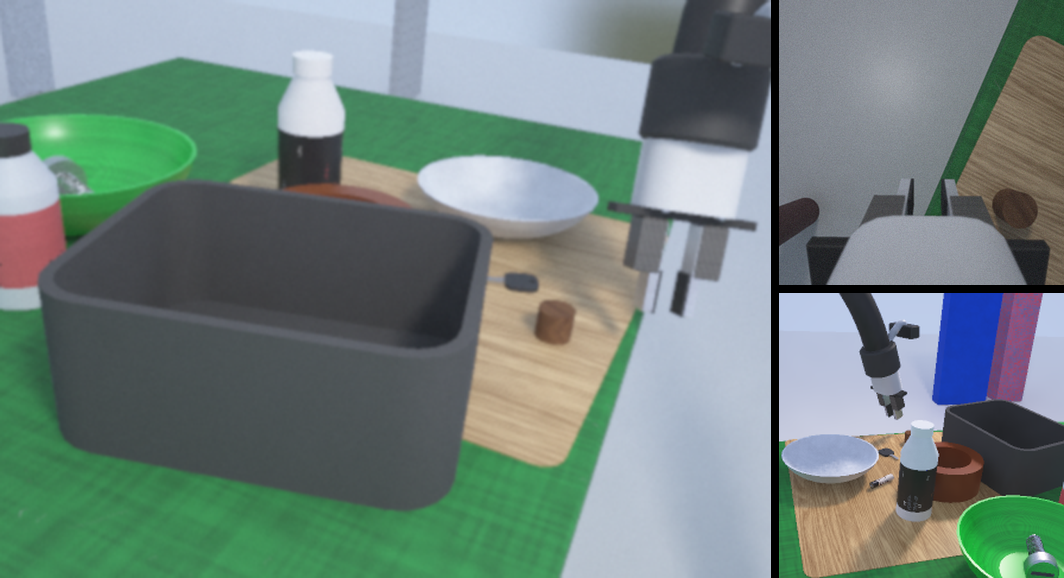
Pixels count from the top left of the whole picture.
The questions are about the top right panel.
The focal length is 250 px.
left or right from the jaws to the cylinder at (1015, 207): Right
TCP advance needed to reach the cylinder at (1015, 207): 1 cm
